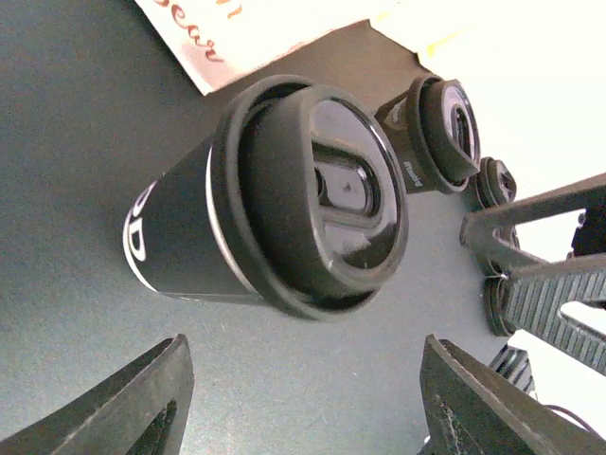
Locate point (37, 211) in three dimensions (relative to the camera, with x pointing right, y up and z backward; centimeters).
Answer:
(-11.6, 0.8, -16.0)

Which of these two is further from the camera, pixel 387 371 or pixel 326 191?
pixel 387 371

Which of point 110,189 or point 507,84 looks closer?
point 110,189

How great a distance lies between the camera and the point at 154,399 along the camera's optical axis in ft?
0.243

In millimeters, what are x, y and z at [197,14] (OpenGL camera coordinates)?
(-56, 113, -194)

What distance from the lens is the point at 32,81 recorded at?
16.7 cm

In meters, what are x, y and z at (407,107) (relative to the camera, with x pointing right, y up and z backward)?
(0.071, 0.084, -0.255)

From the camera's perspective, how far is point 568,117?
59.2cm

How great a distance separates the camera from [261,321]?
239 mm

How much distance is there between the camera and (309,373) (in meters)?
0.261

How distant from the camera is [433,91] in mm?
256

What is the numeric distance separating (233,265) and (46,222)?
0.104 meters

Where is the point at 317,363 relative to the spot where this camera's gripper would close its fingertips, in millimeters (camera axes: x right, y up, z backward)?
(9, -63, -173)

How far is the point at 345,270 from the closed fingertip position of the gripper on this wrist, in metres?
0.028

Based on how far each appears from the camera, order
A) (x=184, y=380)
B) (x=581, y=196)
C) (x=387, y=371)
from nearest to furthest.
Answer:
(x=184, y=380) < (x=581, y=196) < (x=387, y=371)

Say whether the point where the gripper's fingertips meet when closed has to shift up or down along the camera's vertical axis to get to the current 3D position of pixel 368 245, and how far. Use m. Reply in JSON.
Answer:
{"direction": "up", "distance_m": 0.028}

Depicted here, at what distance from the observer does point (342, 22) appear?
178 mm

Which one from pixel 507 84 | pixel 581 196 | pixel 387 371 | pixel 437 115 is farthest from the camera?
pixel 507 84

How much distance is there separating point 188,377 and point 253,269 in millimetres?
33

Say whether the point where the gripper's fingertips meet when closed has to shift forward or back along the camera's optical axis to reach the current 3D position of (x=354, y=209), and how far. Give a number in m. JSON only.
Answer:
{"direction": "forward", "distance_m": 0.029}

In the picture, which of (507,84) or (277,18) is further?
(507,84)

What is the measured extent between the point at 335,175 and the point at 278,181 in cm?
2.3

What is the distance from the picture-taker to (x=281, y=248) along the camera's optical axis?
0.350ft

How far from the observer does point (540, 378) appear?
65.1 centimetres

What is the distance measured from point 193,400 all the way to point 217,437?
1.05 inches

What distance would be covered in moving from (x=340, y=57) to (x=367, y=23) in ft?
0.312

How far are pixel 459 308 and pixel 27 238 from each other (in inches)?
17.99
